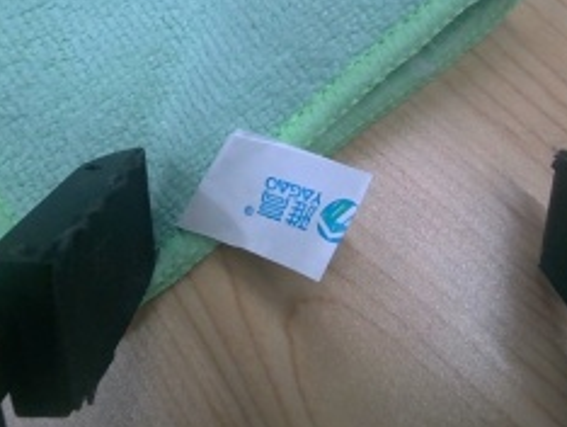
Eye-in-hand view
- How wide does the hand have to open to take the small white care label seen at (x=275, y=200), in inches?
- About 0.7 in, judging by the image.
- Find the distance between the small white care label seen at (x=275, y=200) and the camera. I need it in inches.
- 3.4 in or so.
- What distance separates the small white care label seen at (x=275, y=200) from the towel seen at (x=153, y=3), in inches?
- ~1.9 in
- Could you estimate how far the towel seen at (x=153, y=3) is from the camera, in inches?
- Close to 4.1 in.
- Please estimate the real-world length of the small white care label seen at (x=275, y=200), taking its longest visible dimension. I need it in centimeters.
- 2.6 cm or so.
